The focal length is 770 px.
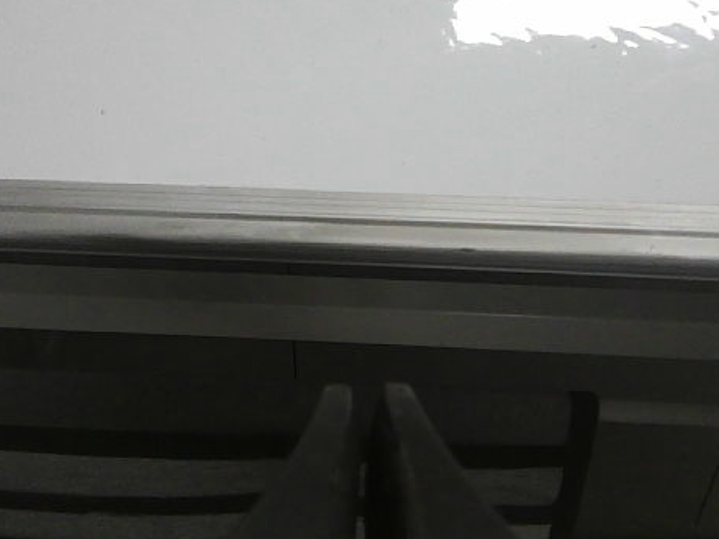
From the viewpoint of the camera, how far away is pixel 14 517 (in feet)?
1.36

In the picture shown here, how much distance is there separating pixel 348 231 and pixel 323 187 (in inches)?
0.64

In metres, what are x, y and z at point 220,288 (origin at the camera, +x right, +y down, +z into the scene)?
(-0.045, 0.006, 0.252)

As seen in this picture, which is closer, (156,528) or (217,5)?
(217,5)

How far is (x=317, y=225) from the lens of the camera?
0.24 metres

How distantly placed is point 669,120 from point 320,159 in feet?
0.36

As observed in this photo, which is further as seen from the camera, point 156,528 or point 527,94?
point 156,528

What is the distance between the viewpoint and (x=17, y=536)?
427 millimetres

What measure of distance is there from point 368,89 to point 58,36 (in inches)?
4.18

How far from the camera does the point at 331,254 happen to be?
0.24m

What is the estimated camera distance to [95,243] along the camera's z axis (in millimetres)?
245

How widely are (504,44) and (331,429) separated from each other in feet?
0.59

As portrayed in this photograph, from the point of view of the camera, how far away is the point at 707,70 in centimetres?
24.1

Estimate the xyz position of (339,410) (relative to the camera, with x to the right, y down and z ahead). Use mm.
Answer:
(-3, 19, 103)

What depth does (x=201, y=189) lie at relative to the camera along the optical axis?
24.6 cm

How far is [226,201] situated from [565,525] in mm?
256

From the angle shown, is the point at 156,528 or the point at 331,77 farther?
the point at 156,528

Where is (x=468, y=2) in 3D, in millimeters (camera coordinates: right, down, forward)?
(36, -88, 249)

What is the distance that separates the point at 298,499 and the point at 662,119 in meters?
0.20

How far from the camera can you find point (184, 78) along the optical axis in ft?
0.82

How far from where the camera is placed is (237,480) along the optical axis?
379 mm
